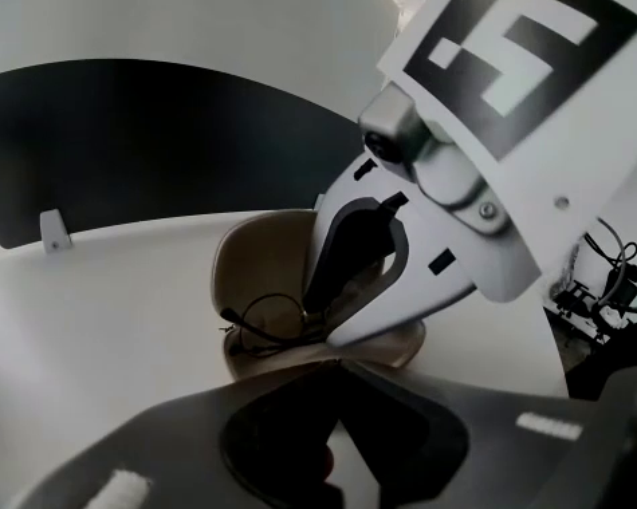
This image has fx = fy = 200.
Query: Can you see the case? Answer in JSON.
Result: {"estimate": true}
